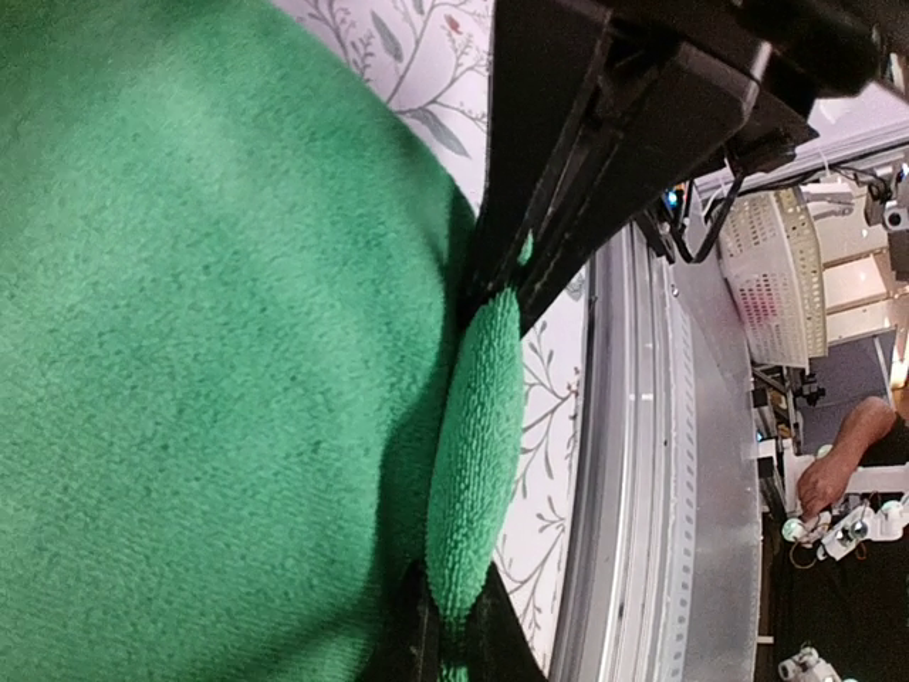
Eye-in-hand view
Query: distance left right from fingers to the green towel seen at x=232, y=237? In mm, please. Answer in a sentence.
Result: Centering the tool tip on the green towel seen at x=232, y=237 calls for a sideways translation of 38 millimetres to the left.
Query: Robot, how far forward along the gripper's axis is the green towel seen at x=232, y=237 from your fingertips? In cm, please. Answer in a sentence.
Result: Moving straight along its axis, the tool tip reaches the level of the green towel seen at x=232, y=237 after 1.4 centimetres.
